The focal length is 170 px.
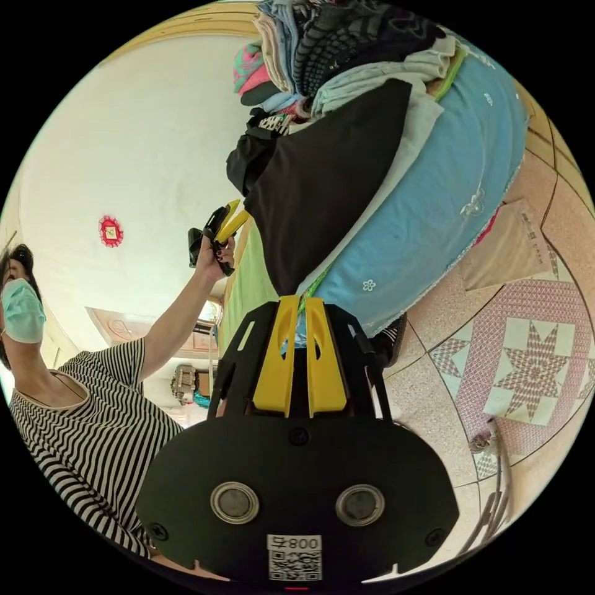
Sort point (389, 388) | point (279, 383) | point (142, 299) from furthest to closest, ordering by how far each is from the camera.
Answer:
point (142, 299)
point (389, 388)
point (279, 383)

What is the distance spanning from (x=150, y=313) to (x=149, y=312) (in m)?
0.012

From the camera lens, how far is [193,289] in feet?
1.164

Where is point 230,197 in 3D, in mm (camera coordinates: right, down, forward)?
(-344, -525, 734)

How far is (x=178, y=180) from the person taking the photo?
575mm

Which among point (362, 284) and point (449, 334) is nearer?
point (362, 284)

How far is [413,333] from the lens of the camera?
0.485m

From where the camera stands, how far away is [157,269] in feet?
2.896

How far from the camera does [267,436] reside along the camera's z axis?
0.044m

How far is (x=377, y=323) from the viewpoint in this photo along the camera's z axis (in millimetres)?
326

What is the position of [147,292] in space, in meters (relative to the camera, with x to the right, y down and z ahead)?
(-1.105, -0.077, 0.978)

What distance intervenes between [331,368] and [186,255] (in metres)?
1.124

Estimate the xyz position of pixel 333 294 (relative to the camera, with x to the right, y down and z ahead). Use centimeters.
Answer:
(4.7, -1.1, 23.7)

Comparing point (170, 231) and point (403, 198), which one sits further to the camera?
point (170, 231)

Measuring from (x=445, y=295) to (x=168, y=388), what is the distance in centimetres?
324.8

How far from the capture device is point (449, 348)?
370 mm

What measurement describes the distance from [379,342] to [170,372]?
283.9 centimetres

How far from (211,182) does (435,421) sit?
50.50 inches

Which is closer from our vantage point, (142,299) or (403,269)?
(403,269)

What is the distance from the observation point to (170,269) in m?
0.922

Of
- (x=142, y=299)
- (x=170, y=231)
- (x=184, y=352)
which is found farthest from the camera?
(x=184, y=352)

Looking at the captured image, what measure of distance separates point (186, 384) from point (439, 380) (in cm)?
241.9

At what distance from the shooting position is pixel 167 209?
25.93 inches
